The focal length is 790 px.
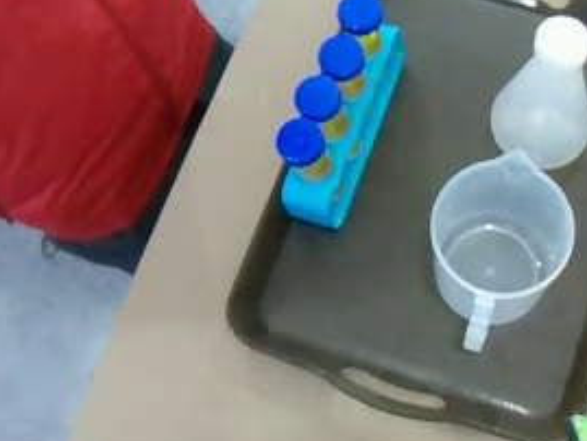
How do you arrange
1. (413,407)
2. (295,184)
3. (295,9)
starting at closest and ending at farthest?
(413,407) → (295,184) → (295,9)

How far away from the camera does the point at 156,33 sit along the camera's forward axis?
70.6cm

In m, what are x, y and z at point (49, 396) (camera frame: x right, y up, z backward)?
(-0.523, -0.376, -1.618)

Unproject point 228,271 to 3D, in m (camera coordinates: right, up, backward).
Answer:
(-0.054, -0.042, -0.654)

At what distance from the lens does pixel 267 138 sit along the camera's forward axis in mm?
689

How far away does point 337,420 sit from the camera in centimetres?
60.1

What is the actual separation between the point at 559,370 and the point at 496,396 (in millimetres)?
54

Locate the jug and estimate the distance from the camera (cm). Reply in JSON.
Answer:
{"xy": [502, 241], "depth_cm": 62.2}

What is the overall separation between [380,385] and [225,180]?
0.722 ft

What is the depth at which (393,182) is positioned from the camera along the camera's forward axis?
2.142ft

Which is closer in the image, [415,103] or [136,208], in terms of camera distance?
[415,103]

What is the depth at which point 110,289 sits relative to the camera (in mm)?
1684

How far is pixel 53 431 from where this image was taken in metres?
1.590

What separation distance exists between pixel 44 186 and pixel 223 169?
170 millimetres

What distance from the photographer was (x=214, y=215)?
67.3 centimetres

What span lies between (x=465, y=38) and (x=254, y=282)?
28.8 cm

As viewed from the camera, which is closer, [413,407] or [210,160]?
[413,407]

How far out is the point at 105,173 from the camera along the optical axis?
0.746m
